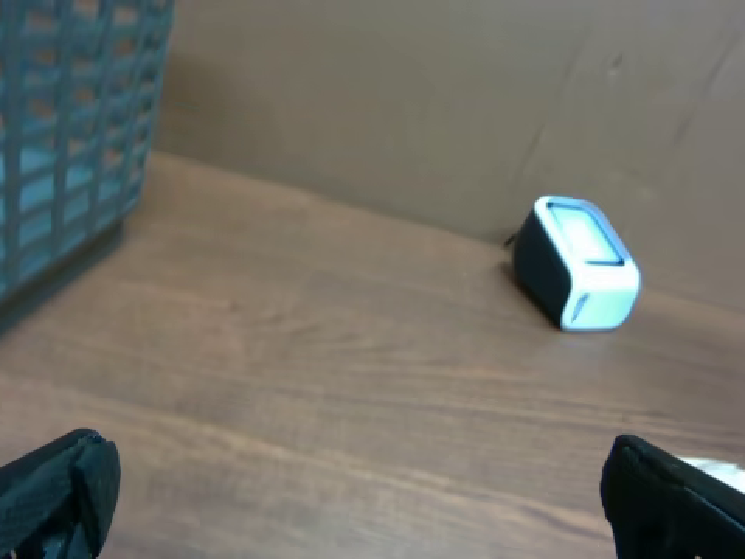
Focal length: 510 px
horizontal and vertical TCP correction for the grey basket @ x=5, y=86:
0.150 m to the left, then 0.053 m up
forward gap from fingertips along the approach axis to the grey basket:
0.162 m
